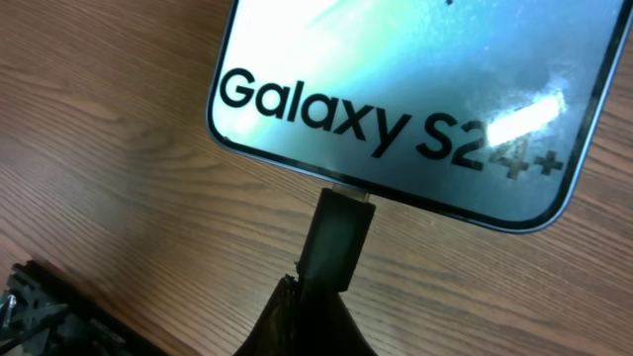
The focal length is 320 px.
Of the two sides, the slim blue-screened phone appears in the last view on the right.
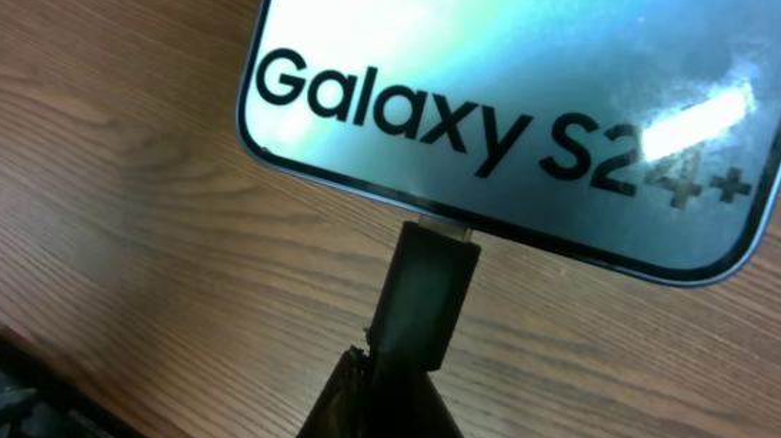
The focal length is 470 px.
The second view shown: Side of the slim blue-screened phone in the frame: right.
